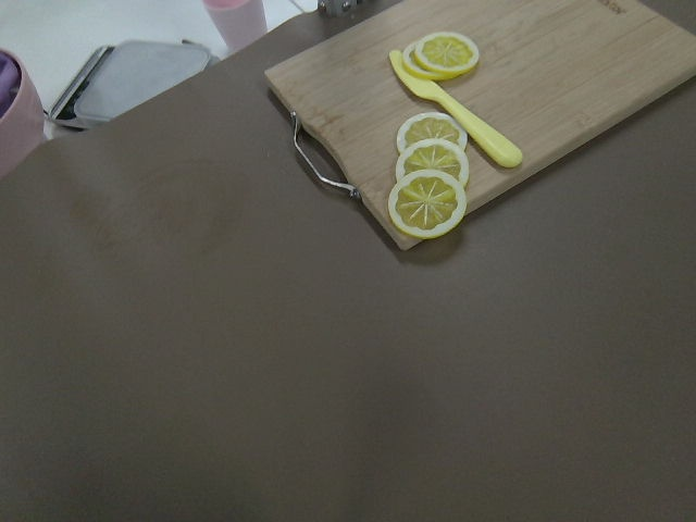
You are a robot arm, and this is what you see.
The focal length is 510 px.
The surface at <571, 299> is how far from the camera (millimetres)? Roughly 360mm.
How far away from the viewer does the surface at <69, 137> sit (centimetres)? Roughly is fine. Roughly 50cm.
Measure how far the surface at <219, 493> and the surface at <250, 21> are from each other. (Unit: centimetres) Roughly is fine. Roughly 53cm.
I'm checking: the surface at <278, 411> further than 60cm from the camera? No.
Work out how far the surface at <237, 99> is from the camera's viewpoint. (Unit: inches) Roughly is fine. Roughly 20in.
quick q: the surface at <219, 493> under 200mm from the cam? No.
